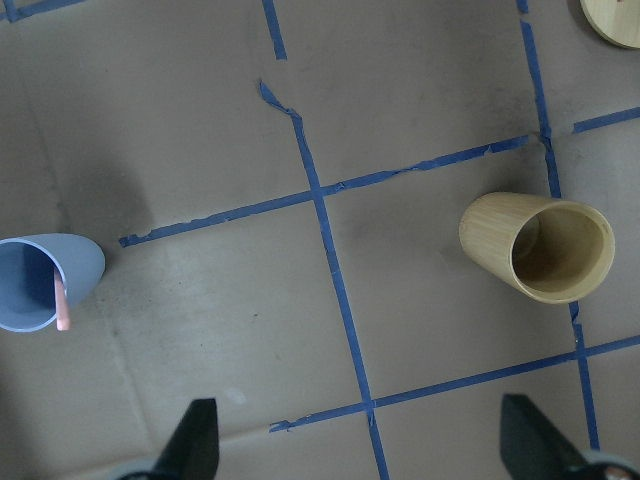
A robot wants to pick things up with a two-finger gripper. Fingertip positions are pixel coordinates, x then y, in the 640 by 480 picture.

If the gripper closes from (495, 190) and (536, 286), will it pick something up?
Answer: No

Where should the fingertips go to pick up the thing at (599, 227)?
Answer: [[524, 296], [567, 195]]

